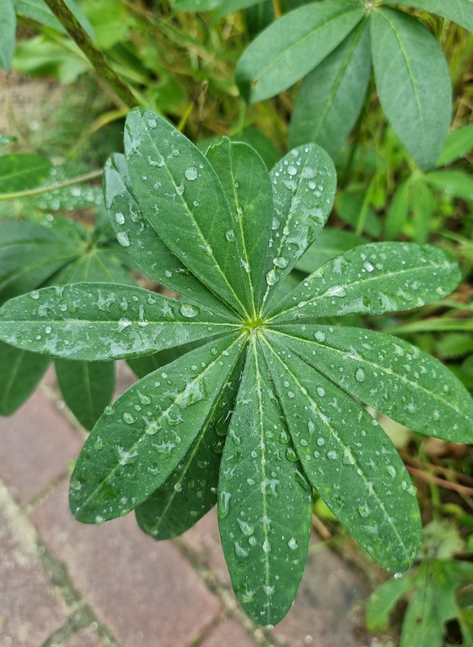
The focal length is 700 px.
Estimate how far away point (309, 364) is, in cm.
20.9
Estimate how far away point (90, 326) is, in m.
0.195
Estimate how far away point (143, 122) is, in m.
0.196
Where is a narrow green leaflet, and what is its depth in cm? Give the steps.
Pixel: (263, 500)
Endpoints: (253, 337), (270, 624)
Apparent span = √((270 − 253)² + (624 − 337)²) = 288 px
Actual span ≈ 8.0 cm
Depth = focal length × actual span ÷ apparent span = 700 × 8.0 ÷ 288 = 19.4 cm
